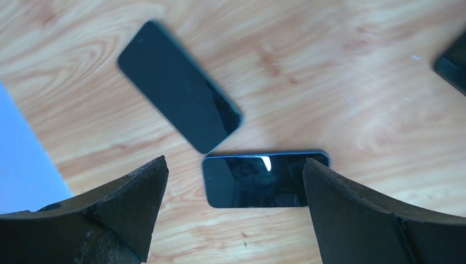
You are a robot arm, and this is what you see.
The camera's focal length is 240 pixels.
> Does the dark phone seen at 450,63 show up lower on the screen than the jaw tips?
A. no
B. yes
A
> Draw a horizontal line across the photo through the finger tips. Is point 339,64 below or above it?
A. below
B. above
B
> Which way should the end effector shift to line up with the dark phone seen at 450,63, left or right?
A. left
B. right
B
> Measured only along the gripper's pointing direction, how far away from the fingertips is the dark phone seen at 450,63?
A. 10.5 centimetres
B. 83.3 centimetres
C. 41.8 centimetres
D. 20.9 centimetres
A
